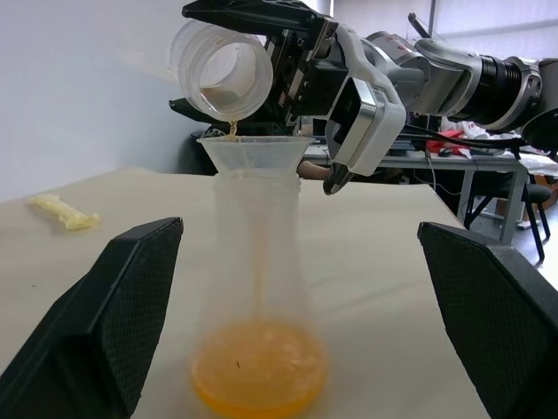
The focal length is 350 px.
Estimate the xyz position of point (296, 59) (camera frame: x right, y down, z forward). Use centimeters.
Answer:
(1.1, -9.3, 21.4)

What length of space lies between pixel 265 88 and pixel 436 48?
16.2cm

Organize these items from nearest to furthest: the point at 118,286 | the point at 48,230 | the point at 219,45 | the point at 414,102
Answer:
1. the point at 118,286
2. the point at 219,45
3. the point at 414,102
4. the point at 48,230

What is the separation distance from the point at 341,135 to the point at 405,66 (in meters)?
0.109

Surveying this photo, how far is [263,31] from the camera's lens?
18.4 centimetres

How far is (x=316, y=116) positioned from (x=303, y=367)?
0.540 ft

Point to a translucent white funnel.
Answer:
(255, 156)

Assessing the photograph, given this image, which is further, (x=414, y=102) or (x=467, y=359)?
(x=414, y=102)

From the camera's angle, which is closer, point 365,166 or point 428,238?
point 428,238

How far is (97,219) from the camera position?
1.721 ft

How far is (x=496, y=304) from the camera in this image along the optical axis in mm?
67

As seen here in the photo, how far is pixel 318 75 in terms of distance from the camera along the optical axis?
0.205 m

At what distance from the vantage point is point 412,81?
26.2cm

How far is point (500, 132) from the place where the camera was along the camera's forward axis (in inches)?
12.53

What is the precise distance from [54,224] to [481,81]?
1.887ft

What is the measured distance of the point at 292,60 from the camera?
21.6 centimetres

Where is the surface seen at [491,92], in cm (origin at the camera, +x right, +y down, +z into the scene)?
(17.8, -9.8, 28.8)

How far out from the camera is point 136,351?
0.068 metres
